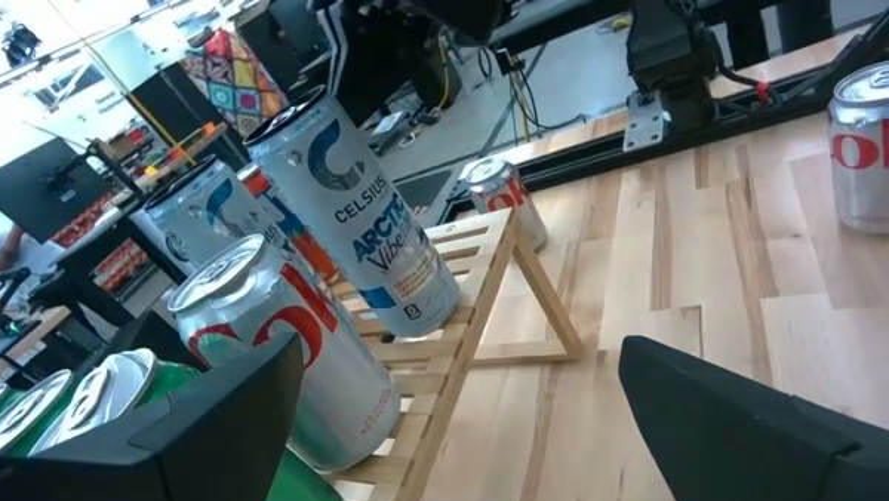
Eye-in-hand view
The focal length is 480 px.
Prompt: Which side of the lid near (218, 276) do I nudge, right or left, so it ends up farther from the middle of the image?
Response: Right.

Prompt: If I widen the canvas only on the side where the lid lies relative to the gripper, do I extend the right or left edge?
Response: Left.

